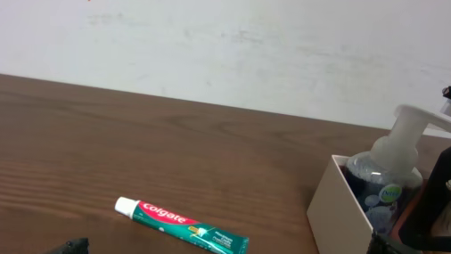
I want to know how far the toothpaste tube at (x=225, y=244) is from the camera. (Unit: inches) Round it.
12
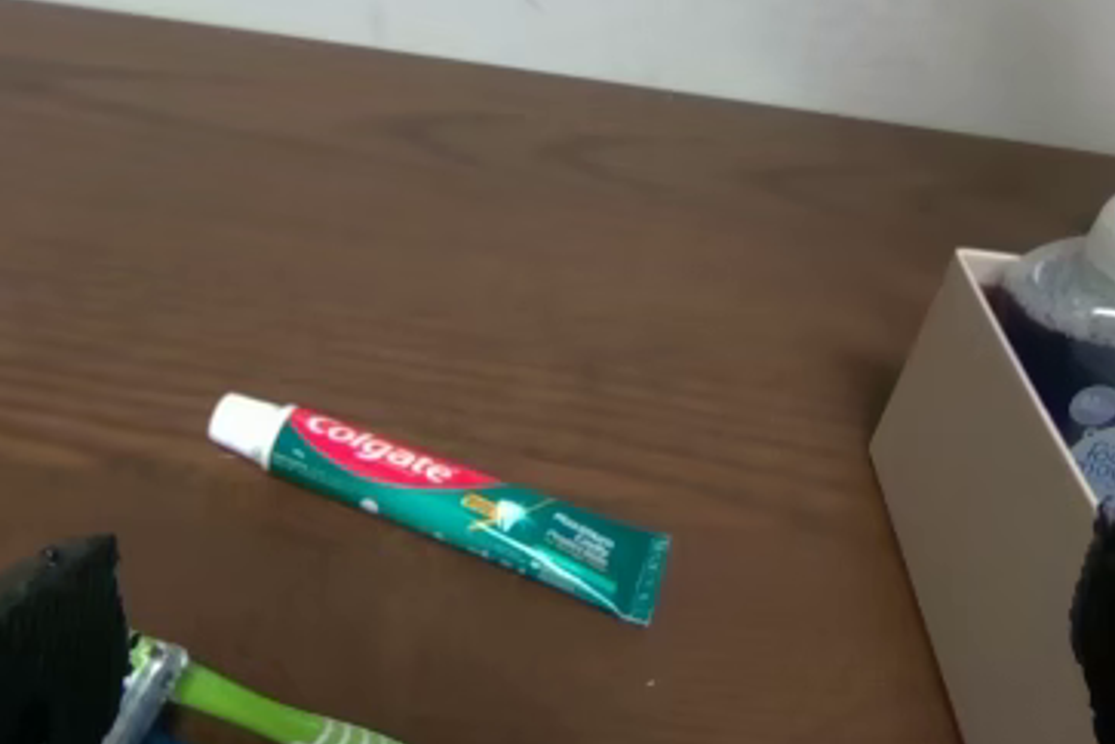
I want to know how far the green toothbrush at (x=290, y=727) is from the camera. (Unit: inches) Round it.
9
